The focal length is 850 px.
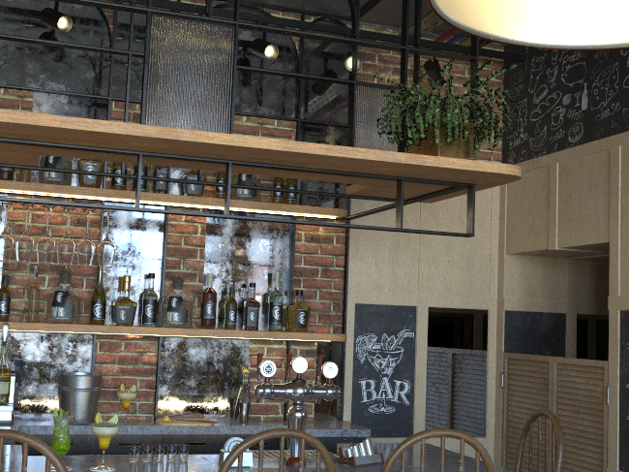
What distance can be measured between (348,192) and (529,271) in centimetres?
175

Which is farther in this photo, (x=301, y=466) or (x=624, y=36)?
(x=301, y=466)

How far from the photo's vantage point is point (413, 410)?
5.02 meters

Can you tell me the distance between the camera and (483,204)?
5.29 m

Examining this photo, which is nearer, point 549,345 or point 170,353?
point 170,353

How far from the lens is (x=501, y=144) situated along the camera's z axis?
212 inches

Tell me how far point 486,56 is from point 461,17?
438 cm

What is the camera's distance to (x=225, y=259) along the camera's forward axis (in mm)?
4723

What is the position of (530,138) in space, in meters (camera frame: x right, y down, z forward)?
(1.27, -0.58, 5.08)

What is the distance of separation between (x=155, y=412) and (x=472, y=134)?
2.27 m

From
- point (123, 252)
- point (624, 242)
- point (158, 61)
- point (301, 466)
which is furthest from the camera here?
point (123, 252)

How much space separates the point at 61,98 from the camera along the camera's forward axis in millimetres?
4493

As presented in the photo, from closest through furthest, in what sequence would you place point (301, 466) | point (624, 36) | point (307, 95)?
point (624, 36) → point (301, 466) → point (307, 95)

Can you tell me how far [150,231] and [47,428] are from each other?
1.15 meters

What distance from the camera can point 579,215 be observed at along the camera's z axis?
4.57m

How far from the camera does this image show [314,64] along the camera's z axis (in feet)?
16.4

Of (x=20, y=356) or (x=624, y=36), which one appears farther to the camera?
(x=20, y=356)

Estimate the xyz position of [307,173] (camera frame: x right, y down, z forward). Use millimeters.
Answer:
(-31, -258, 3498)

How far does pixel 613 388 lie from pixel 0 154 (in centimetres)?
303

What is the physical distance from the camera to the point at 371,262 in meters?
5.01

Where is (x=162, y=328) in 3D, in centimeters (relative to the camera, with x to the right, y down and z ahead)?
(-79, 48, 440)

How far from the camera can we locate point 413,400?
5030 mm

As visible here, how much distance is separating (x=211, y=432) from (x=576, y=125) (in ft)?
8.35
